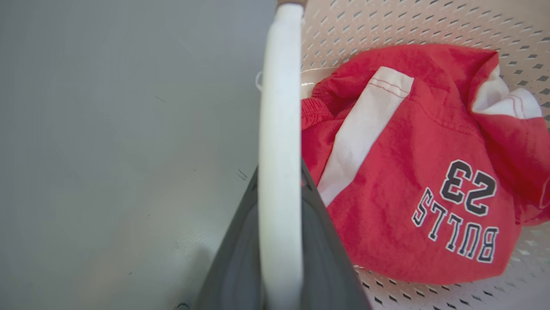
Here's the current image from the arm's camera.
For this image, determine the depth of the surface at 374,110. Use centimeters. Tell me briefly. -> 14.4 centimeters from the camera.
Give the range difference of the surface at 364,52 relative to the surface at 462,245. Use centimeters. Tell me briefly. -> Around 3.9 centimeters, I think.
Work out how far the surface at 337,66 is from the camera's viewpoint. Use centimeters. Answer in a sentence. -> It's 17.4 centimeters away.
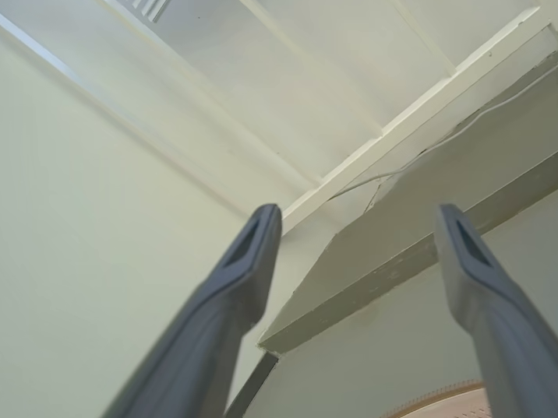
For this image, determine the depth of the surface at 163,239. Use centimeters. Tell me briefly. -> 96.3 centimeters from the camera.
Give the range difference of the surface at 346,72 relative to the surface at 525,48. Use centimeters. Tell me briefly. -> Around 20.0 centimeters, I think.
Work out how far the surface at 186,201 is from the camera's viewpoint. Use centimeters. Answer in a sentence. -> It's 97.7 centimeters away.
